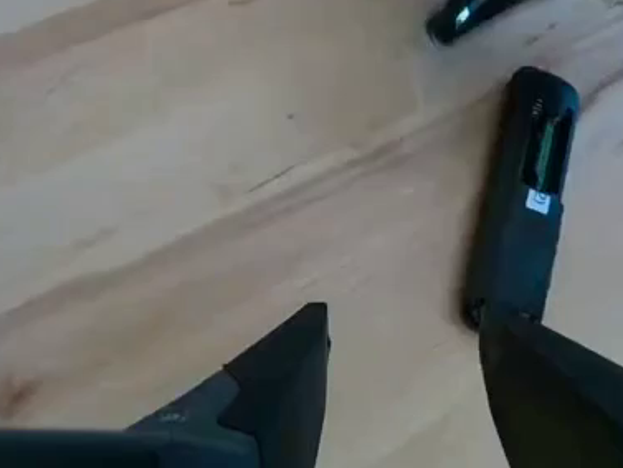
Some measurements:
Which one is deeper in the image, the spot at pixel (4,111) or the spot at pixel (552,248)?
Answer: That's the spot at pixel (552,248).
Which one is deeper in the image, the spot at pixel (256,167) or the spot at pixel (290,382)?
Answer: That's the spot at pixel (256,167).
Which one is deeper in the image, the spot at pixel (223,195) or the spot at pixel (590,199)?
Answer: That's the spot at pixel (590,199).
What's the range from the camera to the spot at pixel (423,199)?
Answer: Depth: 254 mm.
